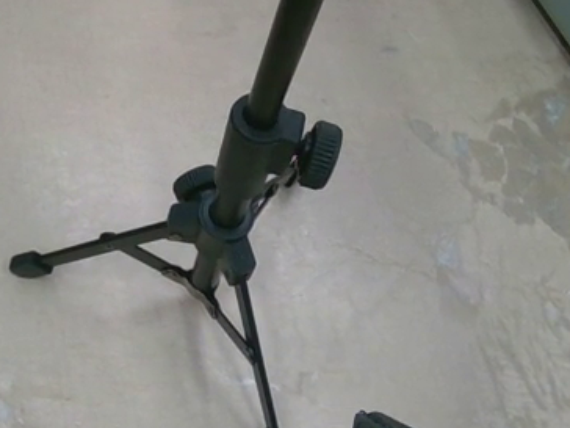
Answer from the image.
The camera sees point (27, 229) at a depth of 35.1 cm.
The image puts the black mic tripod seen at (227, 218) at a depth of 26.3 cm.
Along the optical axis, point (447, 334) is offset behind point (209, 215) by 10.8 cm.
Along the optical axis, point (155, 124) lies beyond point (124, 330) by 6.0 cm.
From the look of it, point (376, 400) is 35.3 cm from the camera.
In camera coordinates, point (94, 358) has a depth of 32.8 cm.
